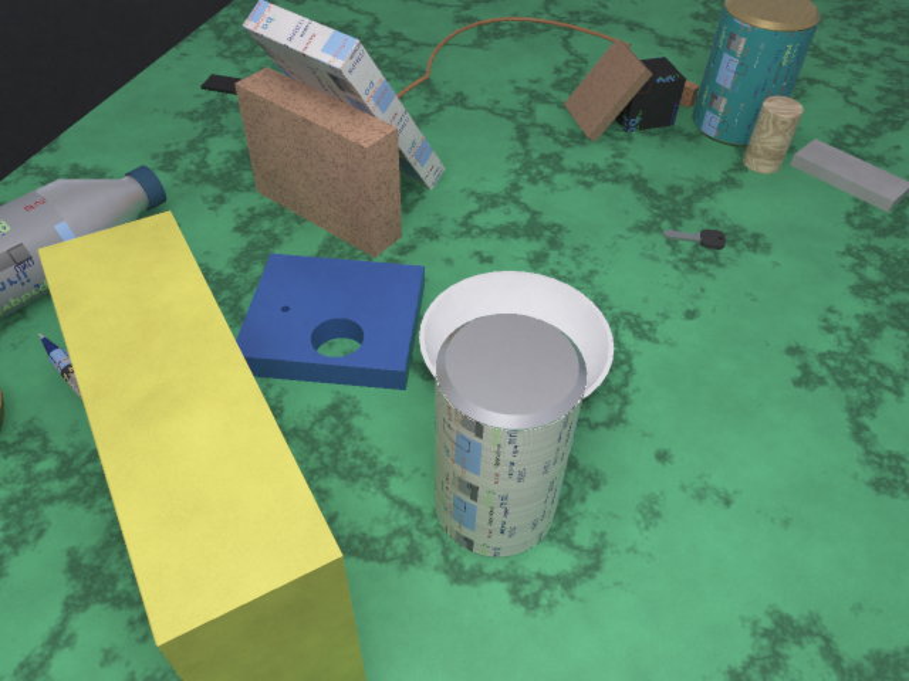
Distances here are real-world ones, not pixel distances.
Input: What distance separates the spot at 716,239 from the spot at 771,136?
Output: 0.112 m
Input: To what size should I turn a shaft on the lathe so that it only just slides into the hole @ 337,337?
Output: 0.033 m
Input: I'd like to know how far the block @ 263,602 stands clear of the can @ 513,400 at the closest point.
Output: 0.070 m
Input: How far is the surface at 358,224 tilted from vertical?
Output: 0°
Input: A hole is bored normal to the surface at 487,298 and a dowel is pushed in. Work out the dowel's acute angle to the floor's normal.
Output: 42°
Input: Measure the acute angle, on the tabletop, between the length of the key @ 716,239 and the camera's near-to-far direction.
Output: 82°
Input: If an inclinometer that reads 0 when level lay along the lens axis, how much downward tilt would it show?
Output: 48°
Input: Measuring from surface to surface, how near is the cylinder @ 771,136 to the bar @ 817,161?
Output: 0.009 m
